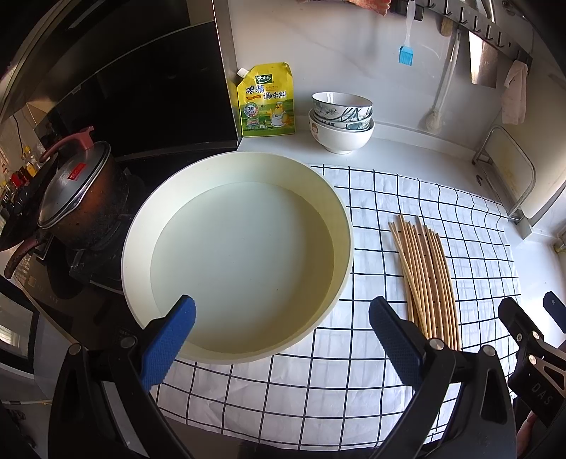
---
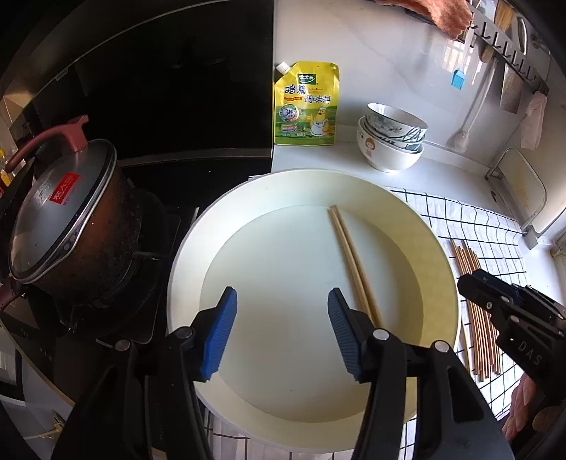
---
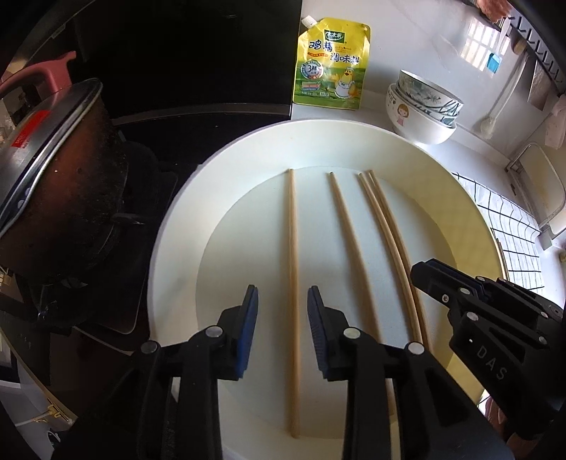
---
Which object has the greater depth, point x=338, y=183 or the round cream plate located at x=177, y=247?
Point x=338, y=183
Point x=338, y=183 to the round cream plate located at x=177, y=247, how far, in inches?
6.3 inches
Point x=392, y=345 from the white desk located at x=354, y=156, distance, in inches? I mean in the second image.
16.3 inches
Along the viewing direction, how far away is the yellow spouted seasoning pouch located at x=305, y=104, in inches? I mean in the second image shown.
14.1 inches
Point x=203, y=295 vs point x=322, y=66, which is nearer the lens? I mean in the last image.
Point x=203, y=295
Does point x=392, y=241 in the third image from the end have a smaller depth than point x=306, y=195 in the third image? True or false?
False
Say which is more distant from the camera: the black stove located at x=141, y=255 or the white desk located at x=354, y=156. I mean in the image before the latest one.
The white desk
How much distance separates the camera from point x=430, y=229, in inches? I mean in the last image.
7.9 inches
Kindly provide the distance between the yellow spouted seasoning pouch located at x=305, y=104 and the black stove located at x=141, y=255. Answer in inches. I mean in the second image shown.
14.6 inches
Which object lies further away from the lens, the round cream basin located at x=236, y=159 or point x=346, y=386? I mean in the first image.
The round cream basin located at x=236, y=159
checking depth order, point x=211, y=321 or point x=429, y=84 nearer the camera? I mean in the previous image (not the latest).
Point x=211, y=321
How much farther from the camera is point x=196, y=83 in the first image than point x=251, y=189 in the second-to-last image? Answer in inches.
3.4 inches
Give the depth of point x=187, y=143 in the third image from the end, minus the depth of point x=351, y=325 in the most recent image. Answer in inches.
12.0 inches
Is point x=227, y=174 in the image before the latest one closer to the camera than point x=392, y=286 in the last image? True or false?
False
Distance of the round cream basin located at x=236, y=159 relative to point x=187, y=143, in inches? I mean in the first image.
9.4 inches
